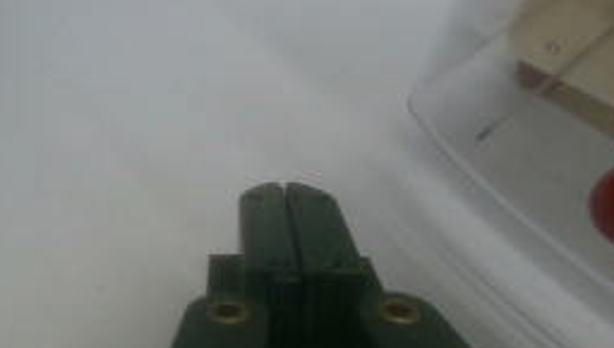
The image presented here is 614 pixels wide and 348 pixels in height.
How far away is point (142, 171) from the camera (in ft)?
0.530

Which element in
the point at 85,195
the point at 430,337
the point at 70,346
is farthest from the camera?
the point at 85,195

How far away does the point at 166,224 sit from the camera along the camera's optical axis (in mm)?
152

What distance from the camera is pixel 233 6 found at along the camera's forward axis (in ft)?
0.718

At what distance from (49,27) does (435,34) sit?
0.157 meters

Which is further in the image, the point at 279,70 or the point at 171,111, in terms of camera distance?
the point at 279,70

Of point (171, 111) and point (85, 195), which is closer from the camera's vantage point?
point (85, 195)

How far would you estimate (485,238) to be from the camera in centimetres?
17.2

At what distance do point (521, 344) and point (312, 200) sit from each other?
3.44 inches

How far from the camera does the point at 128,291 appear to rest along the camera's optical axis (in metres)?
0.138

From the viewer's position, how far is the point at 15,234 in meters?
0.140

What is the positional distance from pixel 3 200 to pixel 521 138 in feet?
0.584

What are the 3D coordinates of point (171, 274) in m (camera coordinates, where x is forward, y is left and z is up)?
(0.143, 0.038, -0.029)

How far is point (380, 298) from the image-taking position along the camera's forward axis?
7.4cm

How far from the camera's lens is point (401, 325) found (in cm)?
6.9

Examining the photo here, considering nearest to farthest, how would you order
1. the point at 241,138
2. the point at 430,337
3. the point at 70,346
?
the point at 430,337, the point at 70,346, the point at 241,138

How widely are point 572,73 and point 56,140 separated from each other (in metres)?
0.180

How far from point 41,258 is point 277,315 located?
0.093 meters

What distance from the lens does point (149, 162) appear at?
16.4 cm

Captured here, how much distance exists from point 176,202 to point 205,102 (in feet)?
0.144

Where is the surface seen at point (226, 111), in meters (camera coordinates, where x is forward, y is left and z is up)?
(0.183, 0.029, 0.022)

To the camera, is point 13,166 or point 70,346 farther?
point 13,166

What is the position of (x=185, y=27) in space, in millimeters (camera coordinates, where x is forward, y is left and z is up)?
(206, 49, 59)
